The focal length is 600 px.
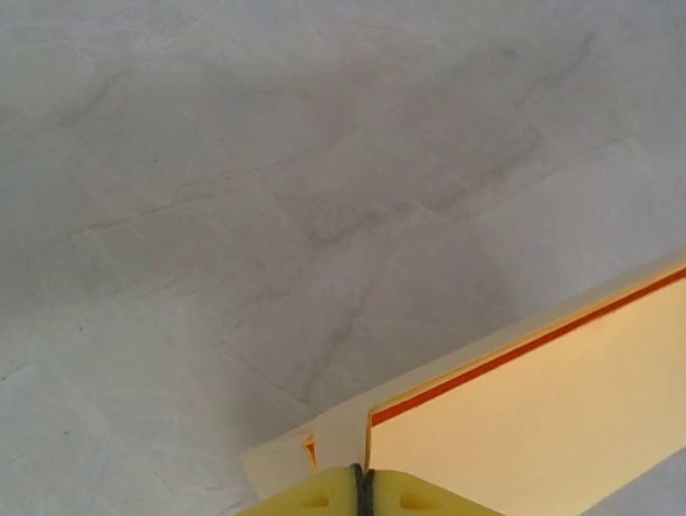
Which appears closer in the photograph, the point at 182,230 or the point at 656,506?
the point at 182,230

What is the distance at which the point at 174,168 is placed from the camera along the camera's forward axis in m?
0.25

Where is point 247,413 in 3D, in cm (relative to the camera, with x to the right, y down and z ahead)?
(-3.8, 6.2, 23.4)

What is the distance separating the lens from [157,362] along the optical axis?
22.8 centimetres

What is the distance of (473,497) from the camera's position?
0.13 m

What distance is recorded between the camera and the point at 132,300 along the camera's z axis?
0.23 m

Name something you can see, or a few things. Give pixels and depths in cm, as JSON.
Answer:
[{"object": "box", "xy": [597, 385], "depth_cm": 14.4}]

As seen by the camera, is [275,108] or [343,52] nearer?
[275,108]

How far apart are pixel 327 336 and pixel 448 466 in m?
0.13

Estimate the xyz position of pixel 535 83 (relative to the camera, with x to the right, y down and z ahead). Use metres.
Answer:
(0.111, -0.100, 0.342)

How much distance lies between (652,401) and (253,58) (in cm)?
22.1

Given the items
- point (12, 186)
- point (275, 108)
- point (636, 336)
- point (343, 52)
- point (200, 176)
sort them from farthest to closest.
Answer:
point (343, 52), point (275, 108), point (200, 176), point (12, 186), point (636, 336)

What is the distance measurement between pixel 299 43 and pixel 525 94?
13.3cm

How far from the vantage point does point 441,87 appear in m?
0.32

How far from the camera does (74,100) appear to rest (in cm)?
24.5

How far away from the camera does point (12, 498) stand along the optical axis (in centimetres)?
19.9

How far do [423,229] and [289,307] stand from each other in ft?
0.26

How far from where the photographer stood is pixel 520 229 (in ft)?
1.01
